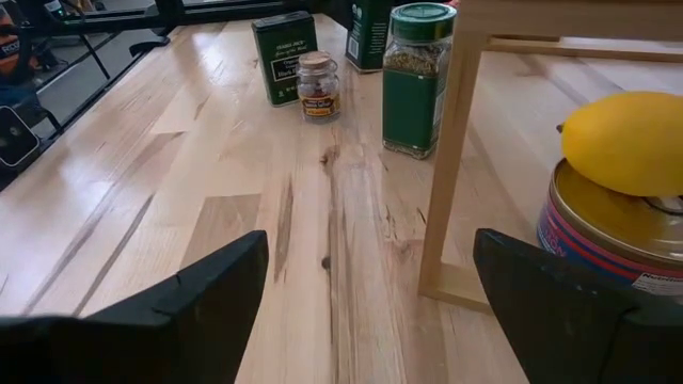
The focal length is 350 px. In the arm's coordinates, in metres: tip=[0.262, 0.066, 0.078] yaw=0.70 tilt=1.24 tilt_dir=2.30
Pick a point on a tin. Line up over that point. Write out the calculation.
Tin: pixel (610, 229)
Going straight down, the gripper lands at: (378, 373)
Offset right in the picture ≈ 0.116 m
Offset up in the picture ≈ 0.043 m
Picture right, in the arm's axes = (cos(yaw), sin(yaw)) = (cos(0.70), sin(0.70)) = (0.765, 0.644)
Picture up, in the arm's axes = (-sin(yaw), cos(yaw)) = (-0.644, 0.765)
Move = offset right · picture right + offset up · picture up = 0.116 · (0.765, 0.644) + 0.043 · (-0.644, 0.765) = (0.061, 0.108) m
Goal = tip + move = (0.262, 0.066) + (0.061, 0.108) = (0.323, 0.174) m
Distance to move = √(0.061² + 0.108²) = 0.124 m
Already lined up (within 0.02 m)? 0.124 ≥ 0.02, so no
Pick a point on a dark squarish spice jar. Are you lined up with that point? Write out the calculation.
Dark squarish spice jar: pixel (285, 31)
Going straight down, the gripper lands at: (378, 373)
Offset right in the picture ≈ -0.062 m
Offset up in the picture ≈ 0.280 m
Picture right, in the arm's axes = (cos(yaw), sin(yaw)) = (cos(0.70), sin(0.70)) = (0.765, 0.644)
Picture up, in the arm's axes = (-sin(yaw), cos(yaw)) = (-0.644, 0.765)
Move = offset right · picture right + offset up · picture up = -0.062 · (0.765, 0.644) + 0.280 · (-0.644, 0.765) = (-0.228, 0.174) m
Goal = tip + move = (0.262, 0.066) + (-0.228, 0.174) = (0.034, 0.240) m
Distance to move = √((-0.228)² + 0.174²) = 0.287 m
Lined up (within 0.02 m)? 0.287 ≥ 0.02, so no
